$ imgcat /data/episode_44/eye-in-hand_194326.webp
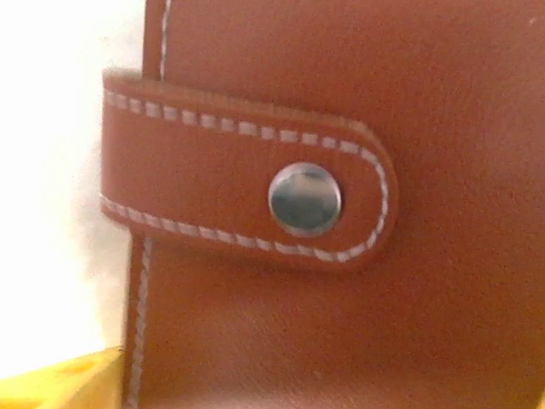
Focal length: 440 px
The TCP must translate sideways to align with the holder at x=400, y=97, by 0.9 cm to the right.
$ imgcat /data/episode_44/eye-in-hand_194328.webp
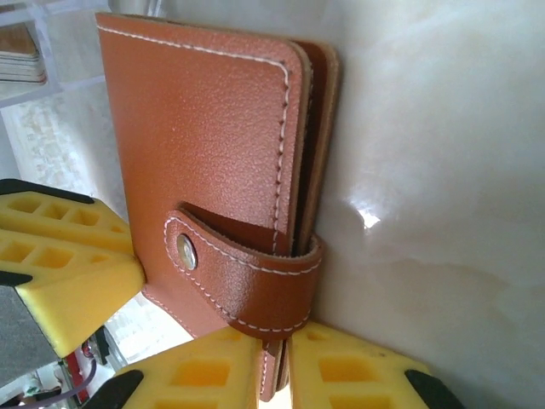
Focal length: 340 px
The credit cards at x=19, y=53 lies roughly 10.4 cm from the fingertips.
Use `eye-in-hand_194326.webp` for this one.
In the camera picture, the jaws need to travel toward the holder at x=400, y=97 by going up.
